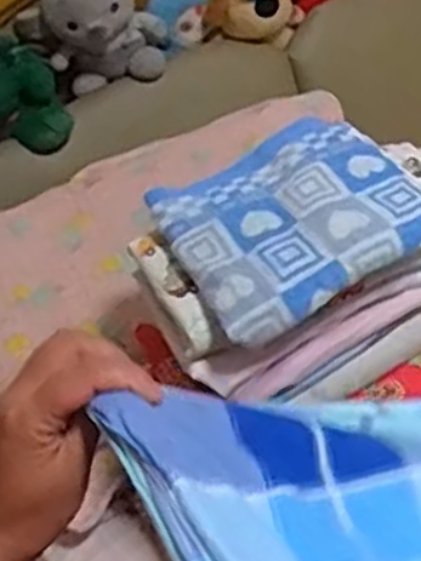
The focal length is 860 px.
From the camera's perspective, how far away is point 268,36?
1.52 metres

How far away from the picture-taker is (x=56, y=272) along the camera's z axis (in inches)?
47.53

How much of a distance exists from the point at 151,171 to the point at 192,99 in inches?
11.92

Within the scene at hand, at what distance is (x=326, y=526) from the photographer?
0.47 meters

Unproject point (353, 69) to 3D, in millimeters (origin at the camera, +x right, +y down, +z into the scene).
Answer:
(274, -403, 1641)

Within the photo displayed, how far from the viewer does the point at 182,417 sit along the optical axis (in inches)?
18.45

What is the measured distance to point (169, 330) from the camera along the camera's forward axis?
896 mm

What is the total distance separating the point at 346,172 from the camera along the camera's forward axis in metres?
0.89

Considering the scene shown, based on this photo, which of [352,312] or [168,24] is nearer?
[352,312]

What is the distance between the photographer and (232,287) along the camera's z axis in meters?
0.83

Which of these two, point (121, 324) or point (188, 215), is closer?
point (188, 215)

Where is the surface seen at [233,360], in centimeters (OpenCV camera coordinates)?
(2.4, 8.1, 87.6)

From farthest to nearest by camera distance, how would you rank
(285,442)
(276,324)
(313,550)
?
(276,324) → (285,442) → (313,550)

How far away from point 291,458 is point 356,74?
1.28 m

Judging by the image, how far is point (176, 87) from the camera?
4.901ft

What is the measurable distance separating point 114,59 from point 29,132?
0.596ft

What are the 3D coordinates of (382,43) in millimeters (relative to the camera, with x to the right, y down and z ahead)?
(330, -456, 1642)

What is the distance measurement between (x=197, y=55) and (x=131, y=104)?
0.473 ft

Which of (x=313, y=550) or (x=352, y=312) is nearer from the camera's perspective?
(x=313, y=550)

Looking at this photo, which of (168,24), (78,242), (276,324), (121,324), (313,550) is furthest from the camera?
(168,24)

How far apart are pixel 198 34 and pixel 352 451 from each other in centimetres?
109.3

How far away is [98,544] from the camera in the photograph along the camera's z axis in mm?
1180

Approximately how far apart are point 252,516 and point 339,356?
19.17 inches
